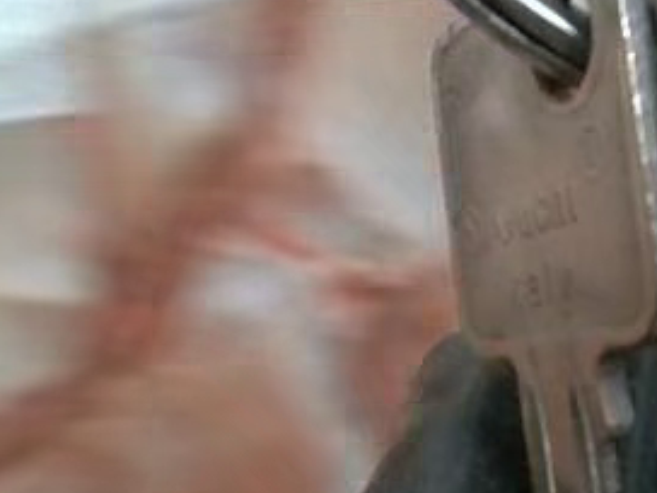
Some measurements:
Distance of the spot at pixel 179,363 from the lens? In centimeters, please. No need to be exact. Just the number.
14
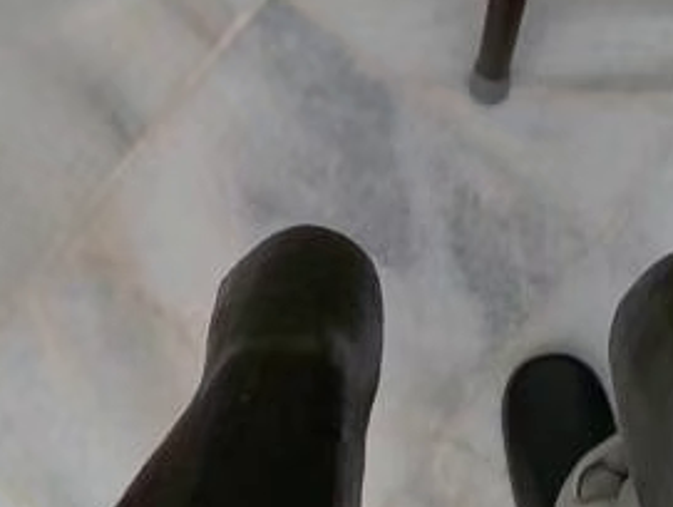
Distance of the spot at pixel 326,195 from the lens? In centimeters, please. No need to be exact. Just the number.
65
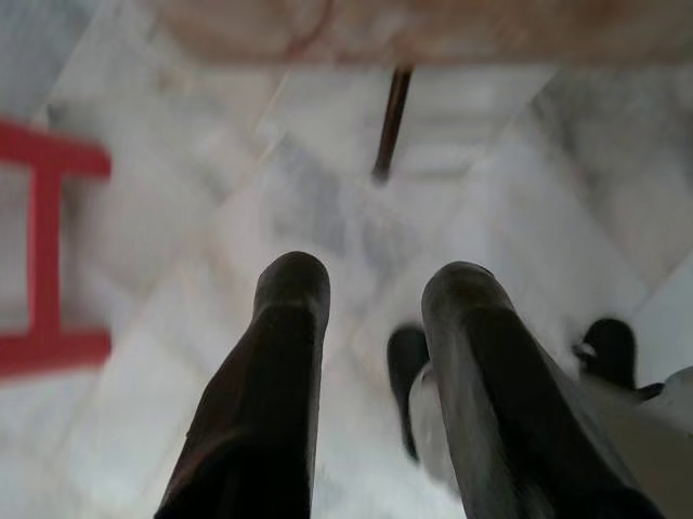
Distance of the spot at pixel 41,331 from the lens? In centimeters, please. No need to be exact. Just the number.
54
